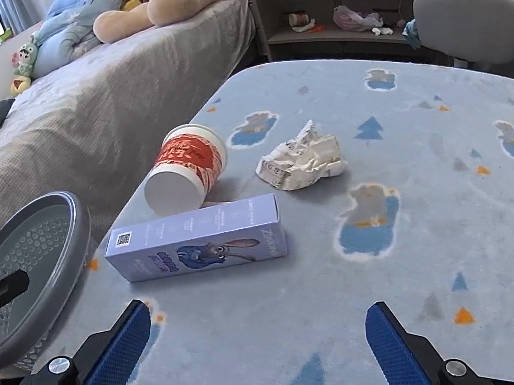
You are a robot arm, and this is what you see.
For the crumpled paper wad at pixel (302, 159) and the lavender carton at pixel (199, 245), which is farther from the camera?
crumpled paper wad
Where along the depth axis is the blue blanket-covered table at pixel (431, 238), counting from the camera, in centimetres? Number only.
22.4
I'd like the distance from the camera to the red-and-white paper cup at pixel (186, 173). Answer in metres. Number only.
0.242
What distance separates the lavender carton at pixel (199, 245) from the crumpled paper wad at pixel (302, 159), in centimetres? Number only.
12.5
